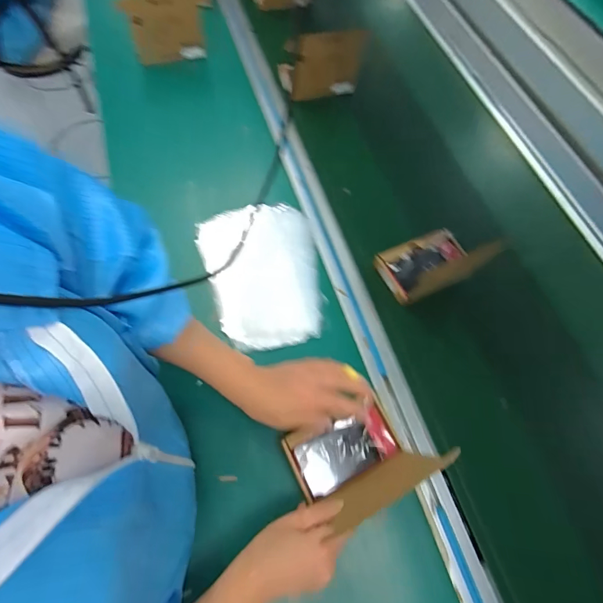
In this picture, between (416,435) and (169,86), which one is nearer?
(416,435)

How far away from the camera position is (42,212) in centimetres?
21.8

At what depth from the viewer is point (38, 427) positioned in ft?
0.609

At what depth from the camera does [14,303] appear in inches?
7.34

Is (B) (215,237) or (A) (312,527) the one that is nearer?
(A) (312,527)

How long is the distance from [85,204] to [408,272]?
43.9 cm

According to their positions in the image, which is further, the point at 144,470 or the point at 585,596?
the point at 585,596

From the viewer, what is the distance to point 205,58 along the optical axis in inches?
31.43

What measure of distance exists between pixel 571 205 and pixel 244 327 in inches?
26.38

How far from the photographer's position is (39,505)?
0.180 metres

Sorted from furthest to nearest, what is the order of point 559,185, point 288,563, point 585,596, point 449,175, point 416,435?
point 449,175 → point 559,185 → point 585,596 → point 416,435 → point 288,563

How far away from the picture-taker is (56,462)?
201 mm

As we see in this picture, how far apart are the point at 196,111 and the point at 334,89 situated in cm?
28.3

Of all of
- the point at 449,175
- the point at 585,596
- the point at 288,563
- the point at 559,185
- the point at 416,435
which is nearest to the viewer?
the point at 288,563

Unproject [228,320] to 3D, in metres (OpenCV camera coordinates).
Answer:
(-0.103, 0.028, 0.549)

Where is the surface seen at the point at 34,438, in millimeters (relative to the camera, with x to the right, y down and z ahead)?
(-127, 65, 184)

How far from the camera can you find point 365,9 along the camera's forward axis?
2.917ft

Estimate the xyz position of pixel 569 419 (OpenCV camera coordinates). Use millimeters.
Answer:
(524, 231, 758)

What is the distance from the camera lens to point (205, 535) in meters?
0.434

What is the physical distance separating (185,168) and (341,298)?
42.4 cm

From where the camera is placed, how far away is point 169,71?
2.605 ft

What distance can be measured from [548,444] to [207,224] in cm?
75.7

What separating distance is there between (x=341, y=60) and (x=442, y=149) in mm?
344
